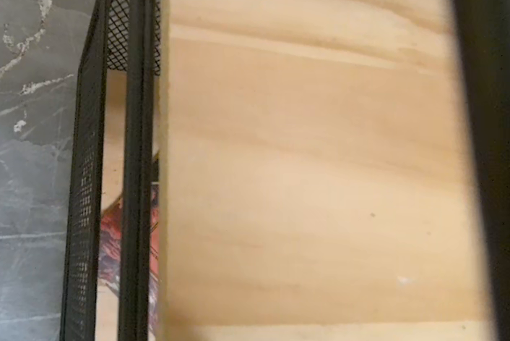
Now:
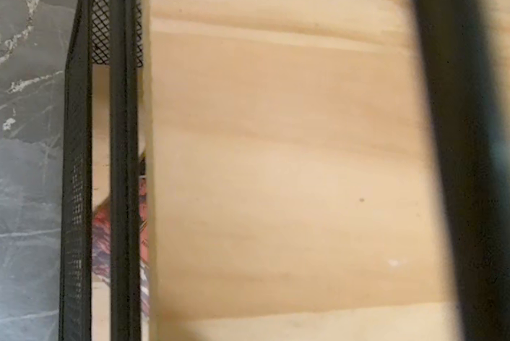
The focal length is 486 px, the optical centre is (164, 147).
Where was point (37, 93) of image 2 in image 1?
[48, 95]
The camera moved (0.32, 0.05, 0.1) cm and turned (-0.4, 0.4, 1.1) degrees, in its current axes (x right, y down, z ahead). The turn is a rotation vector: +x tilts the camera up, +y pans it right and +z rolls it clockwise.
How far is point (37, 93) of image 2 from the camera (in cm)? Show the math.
Match in image 1: (48, 95)
Lens distortion: small
Without the rotation = (48, 95) rotated by (0.4, -0.4, -1.1) degrees = (43, 94)
Shift in x = 43 - 37 = 6 px, too small to triangulate
Depth ≈ 27.0 cm
